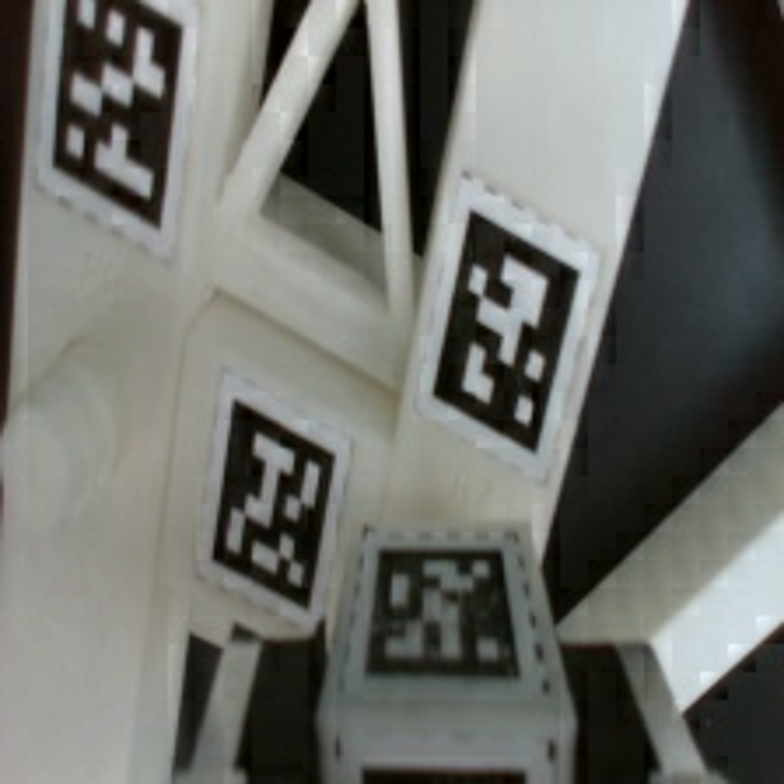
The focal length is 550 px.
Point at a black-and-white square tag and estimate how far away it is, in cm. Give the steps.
Location: (512, 292)
Opposite edges: (433, 310), (576, 347)
Apparent span = sqrt((576 - 433)**2 + (347 - 310)**2) = 148 px
Real span ~ 2.7 cm
Depth = focal length * real span / apparent span = 550 * 2.7 / 148 = 10.0 cm
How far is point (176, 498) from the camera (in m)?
0.113
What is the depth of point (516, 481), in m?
0.108
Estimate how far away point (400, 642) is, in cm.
7.1
